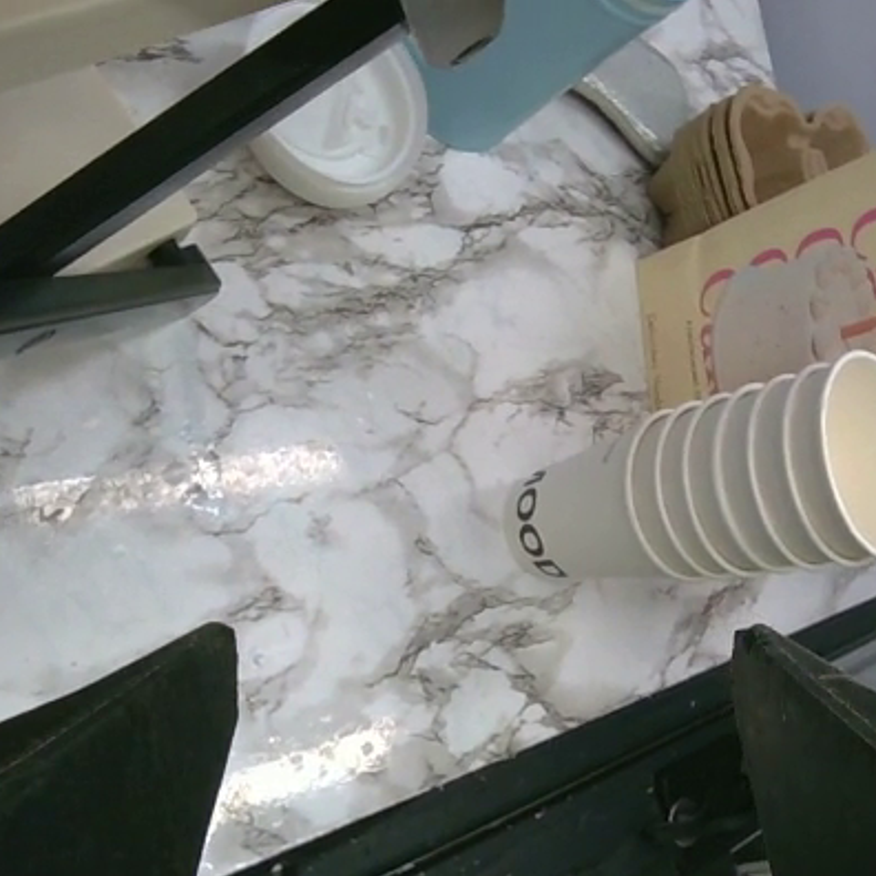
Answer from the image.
sideways offset of the white lid at (346, 149) from fingertips:
0.080 meters left
the white lid at (346, 149) z-depth:
0.427 meters
